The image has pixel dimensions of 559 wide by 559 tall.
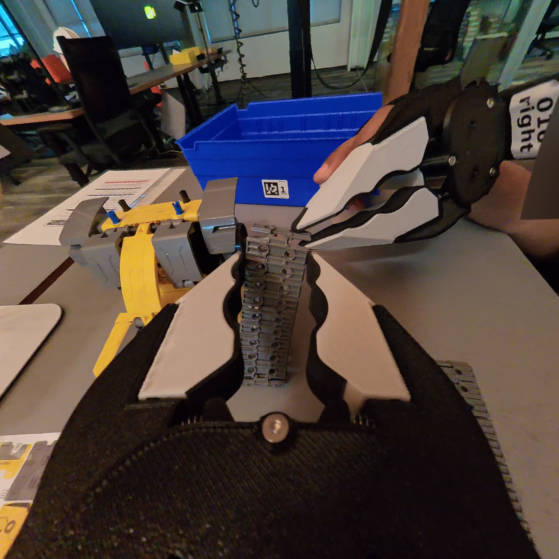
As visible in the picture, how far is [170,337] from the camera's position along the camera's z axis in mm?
79

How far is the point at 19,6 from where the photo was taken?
195.69 inches

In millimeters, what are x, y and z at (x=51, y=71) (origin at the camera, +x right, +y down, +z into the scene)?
(-1649, -1507, 1699)

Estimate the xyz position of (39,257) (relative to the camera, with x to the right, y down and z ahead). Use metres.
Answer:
(-0.374, -0.034, 0.366)

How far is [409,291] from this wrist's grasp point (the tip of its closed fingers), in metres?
0.165

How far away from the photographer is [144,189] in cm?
49.1

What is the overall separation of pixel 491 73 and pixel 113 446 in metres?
5.011

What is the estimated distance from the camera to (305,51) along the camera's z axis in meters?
1.222

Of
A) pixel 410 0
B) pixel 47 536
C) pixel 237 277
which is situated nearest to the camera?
pixel 47 536

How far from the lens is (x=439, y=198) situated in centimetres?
16.4

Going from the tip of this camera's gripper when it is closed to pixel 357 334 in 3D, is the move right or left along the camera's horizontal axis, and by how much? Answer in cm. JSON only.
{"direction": "right", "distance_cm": 2.7}

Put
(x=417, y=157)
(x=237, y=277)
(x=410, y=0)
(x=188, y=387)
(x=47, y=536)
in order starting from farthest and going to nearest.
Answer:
1. (x=410, y=0)
2. (x=417, y=157)
3. (x=237, y=277)
4. (x=188, y=387)
5. (x=47, y=536)

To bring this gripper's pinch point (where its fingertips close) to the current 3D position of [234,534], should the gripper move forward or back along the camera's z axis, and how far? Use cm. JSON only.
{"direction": "back", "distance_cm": 11.4}

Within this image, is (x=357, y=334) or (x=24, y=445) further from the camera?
(x=24, y=445)

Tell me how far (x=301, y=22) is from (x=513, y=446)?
159.7 centimetres

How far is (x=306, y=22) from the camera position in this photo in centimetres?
108.2

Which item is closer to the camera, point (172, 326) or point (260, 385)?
point (172, 326)

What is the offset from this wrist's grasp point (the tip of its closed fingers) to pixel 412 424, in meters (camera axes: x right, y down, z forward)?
(0.032, 0.049, -0.096)

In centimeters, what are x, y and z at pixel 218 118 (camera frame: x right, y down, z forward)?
(-11.0, -29.0, 42.2)

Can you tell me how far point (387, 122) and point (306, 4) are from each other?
56.40 inches

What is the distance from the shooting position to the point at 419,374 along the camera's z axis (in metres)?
0.068

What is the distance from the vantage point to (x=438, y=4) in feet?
7.661

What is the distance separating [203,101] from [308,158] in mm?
5158

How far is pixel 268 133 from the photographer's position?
0.477m

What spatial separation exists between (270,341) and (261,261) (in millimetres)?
61

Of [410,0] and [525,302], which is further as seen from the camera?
[410,0]

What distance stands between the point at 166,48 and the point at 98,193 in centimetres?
646.4
